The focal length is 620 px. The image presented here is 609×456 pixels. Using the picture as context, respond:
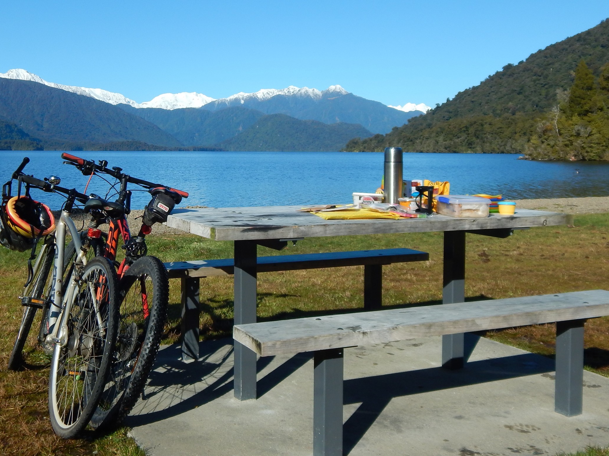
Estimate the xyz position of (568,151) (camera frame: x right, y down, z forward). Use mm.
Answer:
(33064, -9562, 78905)

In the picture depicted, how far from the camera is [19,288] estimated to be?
7.57 m

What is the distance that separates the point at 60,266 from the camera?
3.59 meters

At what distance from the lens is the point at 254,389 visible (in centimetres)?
390

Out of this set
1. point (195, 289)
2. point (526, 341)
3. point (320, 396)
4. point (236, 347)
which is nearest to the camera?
point (320, 396)

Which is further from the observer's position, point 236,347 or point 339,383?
point 236,347

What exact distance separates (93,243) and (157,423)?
117cm

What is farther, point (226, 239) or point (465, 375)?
point (465, 375)

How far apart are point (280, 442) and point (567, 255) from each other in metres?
8.47

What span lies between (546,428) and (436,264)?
625 cm

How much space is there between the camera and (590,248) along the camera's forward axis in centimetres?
1099

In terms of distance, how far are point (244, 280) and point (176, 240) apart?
29.2ft

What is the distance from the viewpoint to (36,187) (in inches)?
150

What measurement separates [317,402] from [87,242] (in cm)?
179

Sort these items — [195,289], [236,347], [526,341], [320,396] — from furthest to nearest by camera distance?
[526,341] → [195,289] → [236,347] → [320,396]

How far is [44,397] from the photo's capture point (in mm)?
3865

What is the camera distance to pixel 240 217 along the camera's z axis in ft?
13.4

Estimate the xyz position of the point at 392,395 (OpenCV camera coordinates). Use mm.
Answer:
(572, 1091, 4049)

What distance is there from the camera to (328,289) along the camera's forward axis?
7698mm

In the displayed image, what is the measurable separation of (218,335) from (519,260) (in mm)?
6223

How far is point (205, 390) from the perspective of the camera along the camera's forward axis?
161 inches

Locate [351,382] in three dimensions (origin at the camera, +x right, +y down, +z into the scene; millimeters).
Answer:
(325, 1066, 4291)

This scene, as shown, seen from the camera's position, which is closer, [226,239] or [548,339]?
[226,239]
